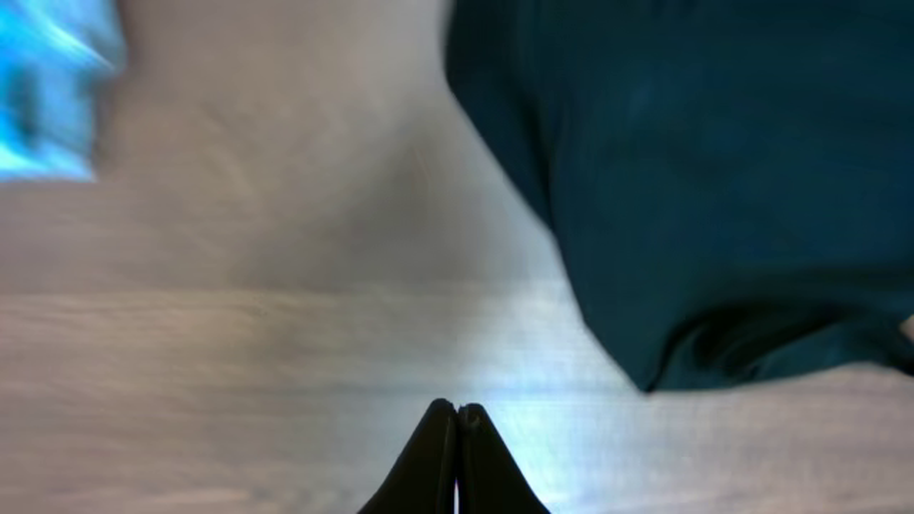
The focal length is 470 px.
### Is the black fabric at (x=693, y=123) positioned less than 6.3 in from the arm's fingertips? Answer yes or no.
No.

